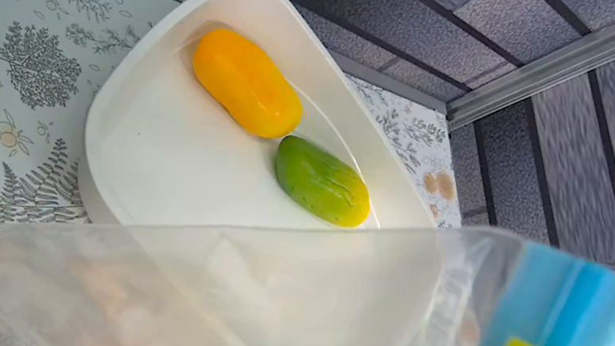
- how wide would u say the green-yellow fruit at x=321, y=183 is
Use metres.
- Looks like 0.059 metres.
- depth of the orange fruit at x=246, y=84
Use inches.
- I'd say 18.9 inches.
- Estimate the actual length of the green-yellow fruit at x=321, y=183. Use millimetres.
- Roughly 120 millimetres at its longest.
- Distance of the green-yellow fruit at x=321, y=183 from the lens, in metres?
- 0.527 metres.
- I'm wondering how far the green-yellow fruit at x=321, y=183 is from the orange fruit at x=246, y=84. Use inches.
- Somewhere around 4.5 inches.
